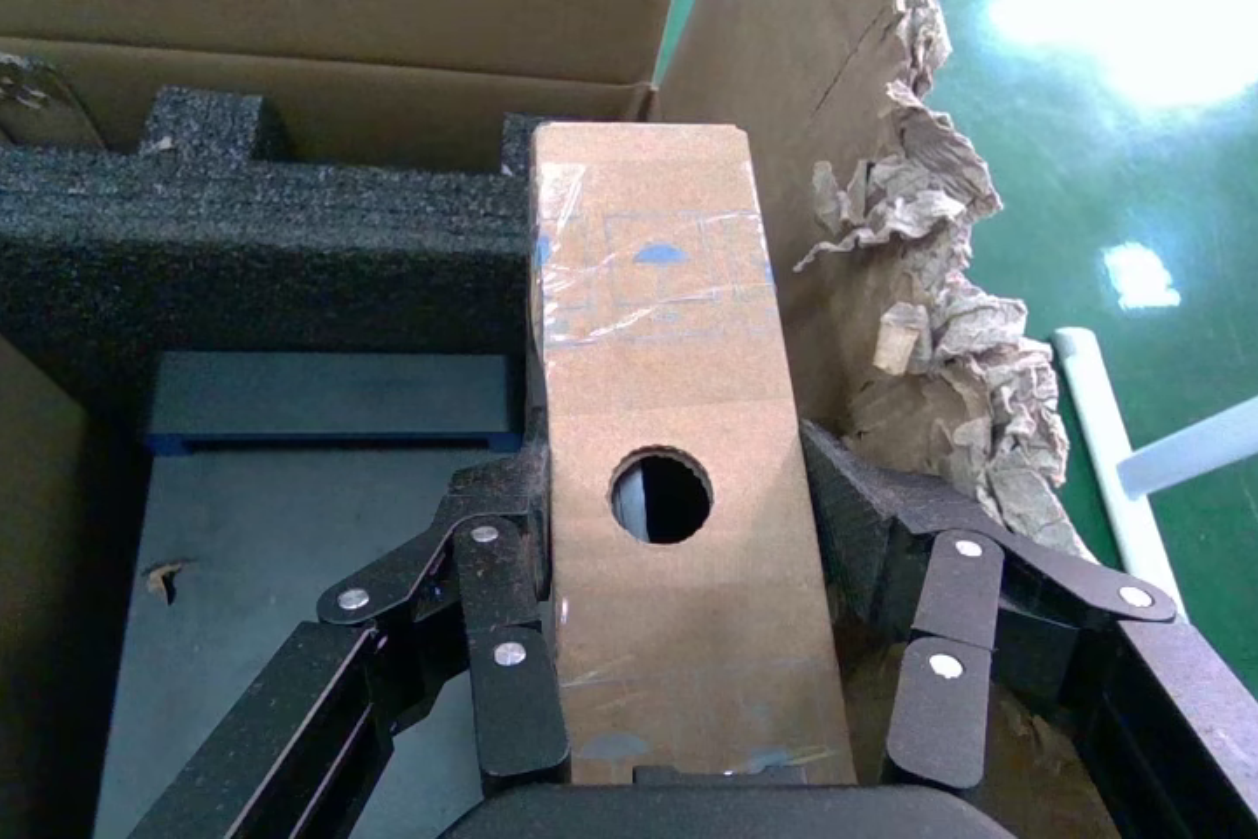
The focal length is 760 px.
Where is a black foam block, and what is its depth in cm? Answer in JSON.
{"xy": [186, 245], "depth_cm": 27.3}
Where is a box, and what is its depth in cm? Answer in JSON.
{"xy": [392, 77], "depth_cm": 32.2}
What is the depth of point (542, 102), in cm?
33.8
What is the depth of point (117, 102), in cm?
32.2
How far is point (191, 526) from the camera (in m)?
0.331
